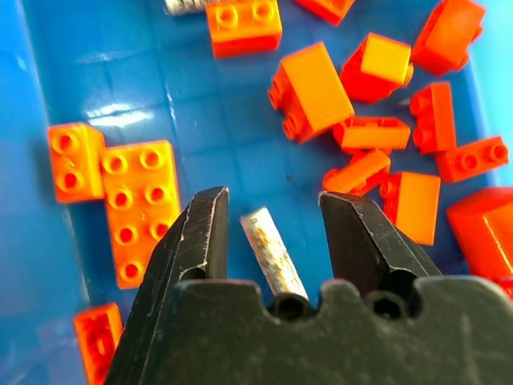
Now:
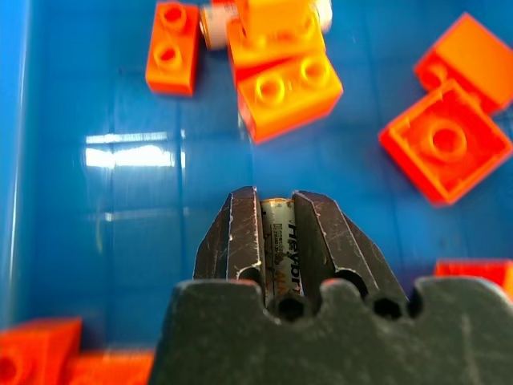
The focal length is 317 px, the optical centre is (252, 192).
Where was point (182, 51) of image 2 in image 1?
out of view
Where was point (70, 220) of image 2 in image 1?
[76, 71]
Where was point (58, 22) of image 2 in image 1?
out of view
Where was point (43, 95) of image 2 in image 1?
out of view
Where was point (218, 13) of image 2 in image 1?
out of view
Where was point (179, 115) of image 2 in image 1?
out of view
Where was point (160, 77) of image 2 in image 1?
out of view
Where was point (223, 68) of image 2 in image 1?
out of view
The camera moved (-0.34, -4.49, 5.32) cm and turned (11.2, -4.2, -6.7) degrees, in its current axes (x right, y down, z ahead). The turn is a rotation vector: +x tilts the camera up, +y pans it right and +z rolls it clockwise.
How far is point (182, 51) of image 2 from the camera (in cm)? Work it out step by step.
Match in image 1: out of view, so can't triangulate
Depth ~ 11.1 cm
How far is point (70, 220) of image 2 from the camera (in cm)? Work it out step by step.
Match in image 1: (76, 71)
Lens distortion: small
With the camera's turn undone = (76, 71) rotated by (-11.2, 4.2, 6.7) degrees = (124, 124)
Shift in y = 124 - 220 = -96 px
Pixels from centre = 124 - 192 = -68 px
Depth = (focal length * move down - pixels from centre * move ahead) / shift = (317 * (-4.49) - (-68) * 5.32) / (-96) = (-1423.33 - (-361.76)) / (-96) = -1061.57 / (-96) = 11.1 cm
